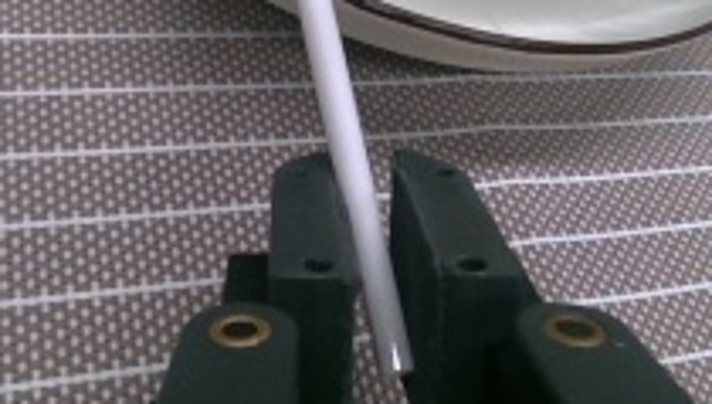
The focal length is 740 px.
**What is the depth value of the thin white plastic chopstick at [327, 56], in cm? Number only.**
9.3

**Range to point [479, 249], in cm? Number only.**
8.0

**Does point [425, 198] or point [517, 168] sit farther from the camera?**
point [517, 168]

**Say whether point [96, 239] sits closer to the lens than point [283, 117] does.**
Yes

**For this image, is the camera closer to point [144, 93] or not, when compared with point [605, 388]?**
No

